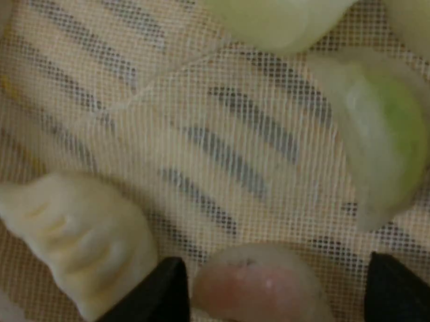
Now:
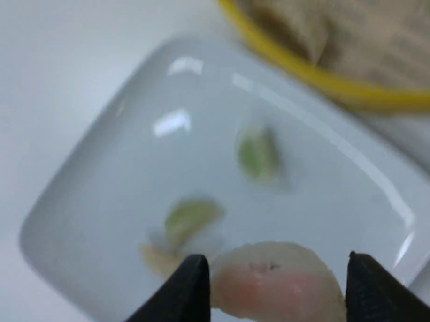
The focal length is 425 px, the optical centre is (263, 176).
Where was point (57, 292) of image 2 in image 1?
out of view
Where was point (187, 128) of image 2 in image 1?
out of view
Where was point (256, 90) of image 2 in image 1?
out of view
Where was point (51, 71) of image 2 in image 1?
out of view
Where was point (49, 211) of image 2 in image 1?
out of view
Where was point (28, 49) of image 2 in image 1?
out of view
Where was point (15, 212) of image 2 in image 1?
out of view
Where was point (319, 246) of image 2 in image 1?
out of view
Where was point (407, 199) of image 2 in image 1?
out of view
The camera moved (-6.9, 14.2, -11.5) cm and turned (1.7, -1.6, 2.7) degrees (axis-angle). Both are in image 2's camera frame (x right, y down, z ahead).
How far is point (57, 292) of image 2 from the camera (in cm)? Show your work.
Same point in image 1: out of view, so can't triangulate
Depth by eye ≈ 32.2 cm
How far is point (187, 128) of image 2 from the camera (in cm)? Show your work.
Same point in image 1: out of view, so can't triangulate
Depth by eye ≈ 29.2 cm
